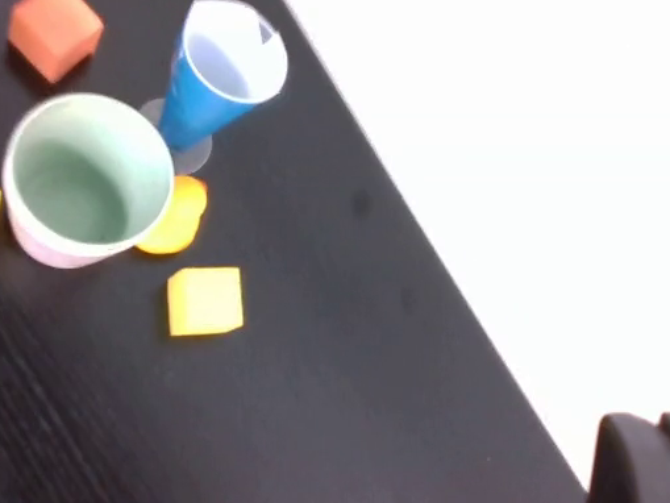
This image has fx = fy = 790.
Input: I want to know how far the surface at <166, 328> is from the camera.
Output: 506 mm.
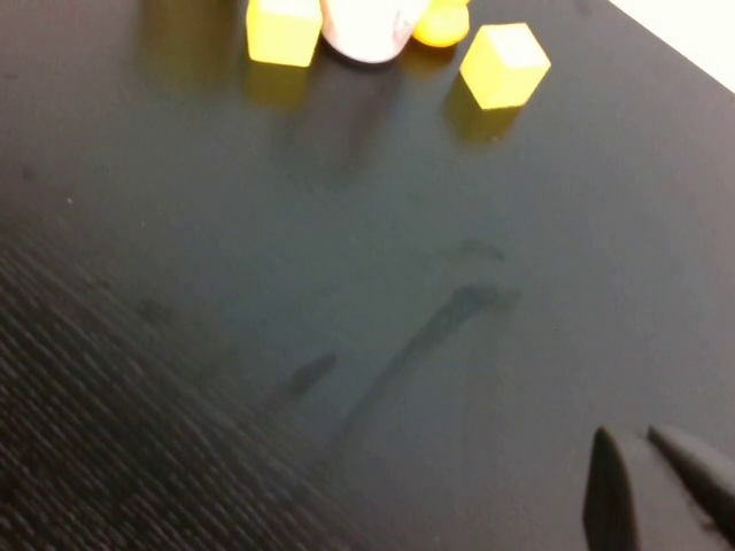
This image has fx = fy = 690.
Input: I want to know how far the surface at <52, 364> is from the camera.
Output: 293 mm.
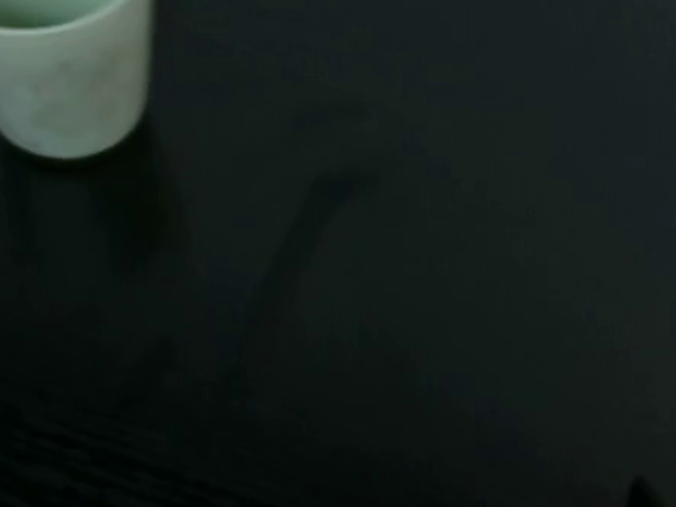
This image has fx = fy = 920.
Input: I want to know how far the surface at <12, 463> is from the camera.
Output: 298 mm.
